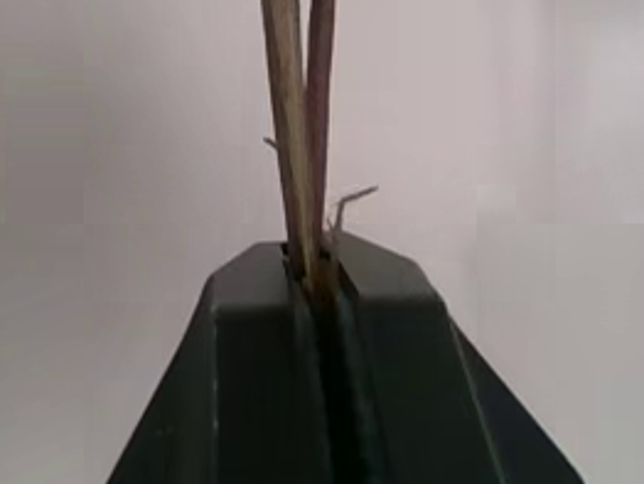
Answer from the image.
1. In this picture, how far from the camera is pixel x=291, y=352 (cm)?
~7.4 cm
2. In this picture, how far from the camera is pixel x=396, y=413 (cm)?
~6.9 cm
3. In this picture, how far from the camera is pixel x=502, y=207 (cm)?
~18.2 cm
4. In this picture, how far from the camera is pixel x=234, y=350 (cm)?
~7.4 cm
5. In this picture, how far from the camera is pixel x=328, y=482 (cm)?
~6.5 cm
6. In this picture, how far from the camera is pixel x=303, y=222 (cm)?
~9.0 cm
